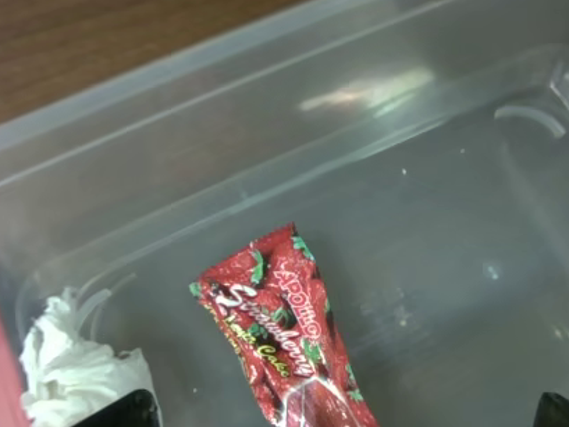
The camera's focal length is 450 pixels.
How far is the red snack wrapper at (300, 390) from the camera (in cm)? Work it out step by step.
True span ≈ 4.2 cm
Endpoints: (263, 412), (348, 362)
Span in the image = √((348 - 263)² + (412 - 362)²) = 99 px
Depth = focal length · true span / span in the image = 450 · 4.2 / 99 = 19.1 cm
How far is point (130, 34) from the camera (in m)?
0.263
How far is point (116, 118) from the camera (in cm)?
13.8
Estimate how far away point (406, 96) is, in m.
0.217
